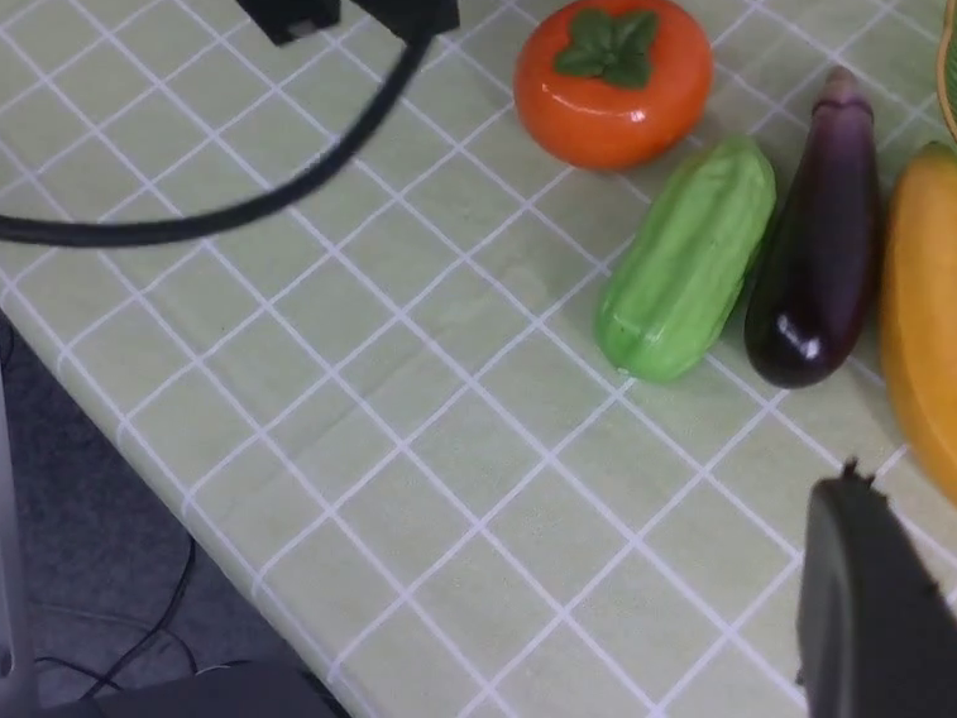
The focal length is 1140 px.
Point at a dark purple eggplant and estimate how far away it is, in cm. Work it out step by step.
Pixel: (822, 239)
Edges: (775, 217), (882, 250)
Size in pixels = √((882 − 775)² + (250 − 217)²) = 112 px
True size ≈ 4.4 cm
Depth = focal length × true size ÷ size in pixels = 1140 × 4.4 ÷ 112 = 44.8 cm
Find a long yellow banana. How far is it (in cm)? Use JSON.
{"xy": [929, 315], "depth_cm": 44.5}
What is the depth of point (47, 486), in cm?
132.6
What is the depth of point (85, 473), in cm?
132.5
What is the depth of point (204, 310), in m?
0.523
